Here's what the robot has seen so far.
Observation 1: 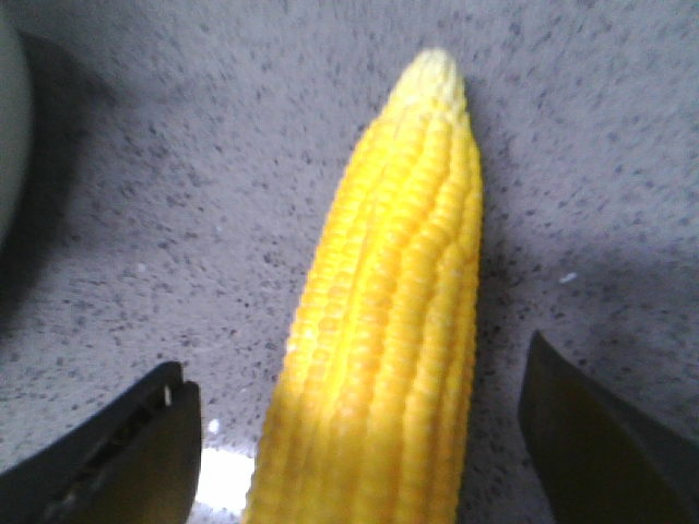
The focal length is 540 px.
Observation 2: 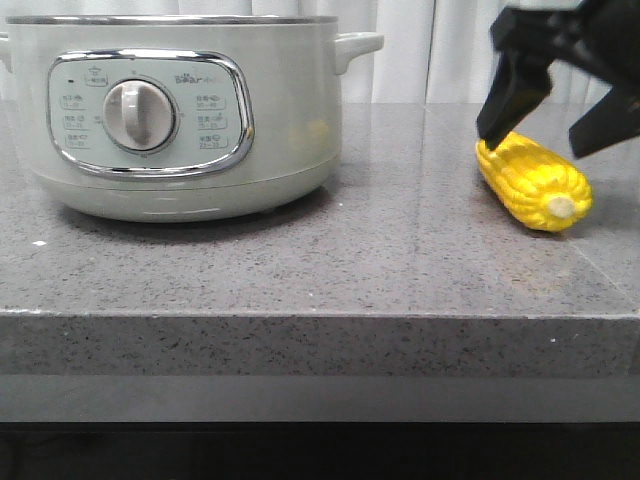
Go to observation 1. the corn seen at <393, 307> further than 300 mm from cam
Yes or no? no
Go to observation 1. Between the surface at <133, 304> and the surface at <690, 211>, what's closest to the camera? surface at <690, 211>
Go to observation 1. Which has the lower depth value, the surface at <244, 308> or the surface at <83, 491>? surface at <83, 491>
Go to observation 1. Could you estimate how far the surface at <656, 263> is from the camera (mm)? 163
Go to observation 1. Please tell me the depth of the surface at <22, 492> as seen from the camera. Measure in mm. 69
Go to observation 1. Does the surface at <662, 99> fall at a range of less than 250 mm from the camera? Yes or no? yes
